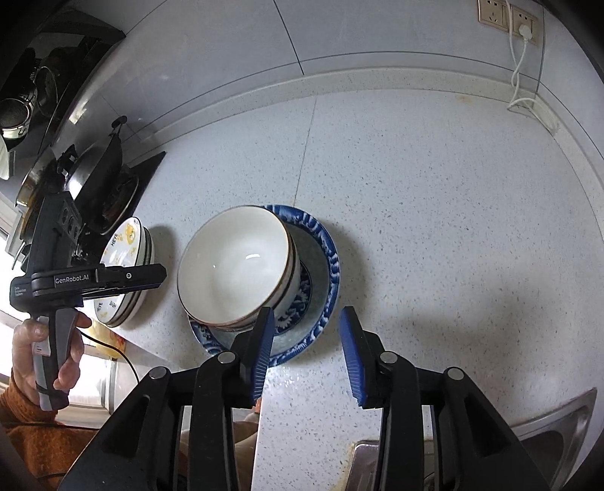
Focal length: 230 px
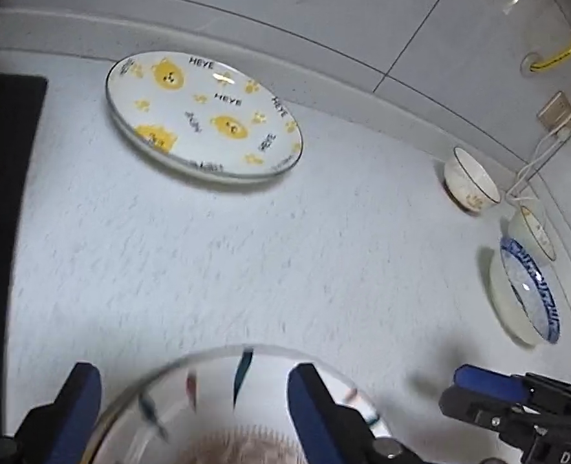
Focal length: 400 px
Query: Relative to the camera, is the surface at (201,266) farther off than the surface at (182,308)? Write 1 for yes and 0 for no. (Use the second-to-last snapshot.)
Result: 0
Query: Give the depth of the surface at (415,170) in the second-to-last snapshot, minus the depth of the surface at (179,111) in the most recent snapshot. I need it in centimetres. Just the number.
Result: -11.1
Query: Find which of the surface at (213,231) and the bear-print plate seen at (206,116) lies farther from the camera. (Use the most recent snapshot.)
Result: bear-print plate seen at (206,116)
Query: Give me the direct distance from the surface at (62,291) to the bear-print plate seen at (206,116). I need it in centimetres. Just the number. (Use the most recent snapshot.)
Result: 24.7
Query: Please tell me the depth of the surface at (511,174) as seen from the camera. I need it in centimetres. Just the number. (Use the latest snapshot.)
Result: 85.1
